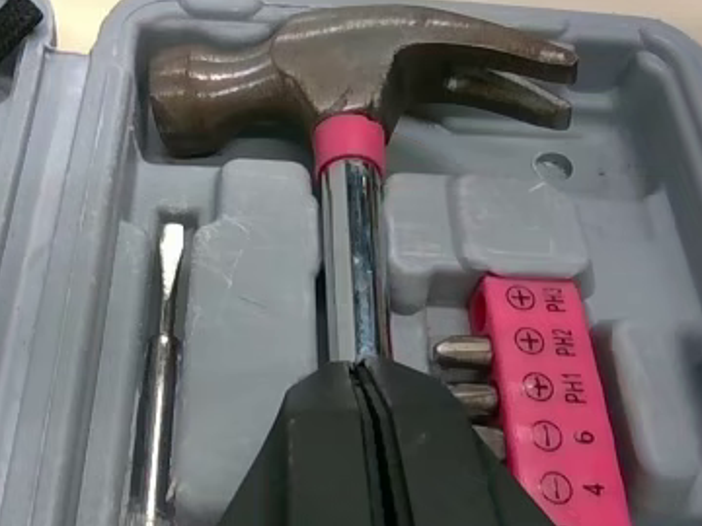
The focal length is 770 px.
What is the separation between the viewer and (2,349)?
0.330ft

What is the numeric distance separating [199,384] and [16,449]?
25mm

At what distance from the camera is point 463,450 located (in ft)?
0.238

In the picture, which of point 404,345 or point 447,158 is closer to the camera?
point 404,345

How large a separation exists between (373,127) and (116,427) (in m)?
0.065

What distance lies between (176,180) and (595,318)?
0.233 feet

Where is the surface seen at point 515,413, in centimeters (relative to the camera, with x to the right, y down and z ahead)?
(2.2, 2.1, 10.6)

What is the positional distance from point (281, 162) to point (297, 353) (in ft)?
0.117

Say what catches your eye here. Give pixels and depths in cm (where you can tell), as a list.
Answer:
- hammer (348, 84): 13.5 cm
- clear-handled screwdriver (156, 419)

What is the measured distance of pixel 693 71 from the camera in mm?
152

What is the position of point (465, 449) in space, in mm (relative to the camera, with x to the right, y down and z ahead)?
(11, 18, 73)

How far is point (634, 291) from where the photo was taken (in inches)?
5.09

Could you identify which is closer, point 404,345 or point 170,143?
point 404,345

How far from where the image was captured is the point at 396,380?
0.090m

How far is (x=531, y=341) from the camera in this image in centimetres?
11.3

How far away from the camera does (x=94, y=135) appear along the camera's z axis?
0.402ft

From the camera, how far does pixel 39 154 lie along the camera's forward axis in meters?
0.119
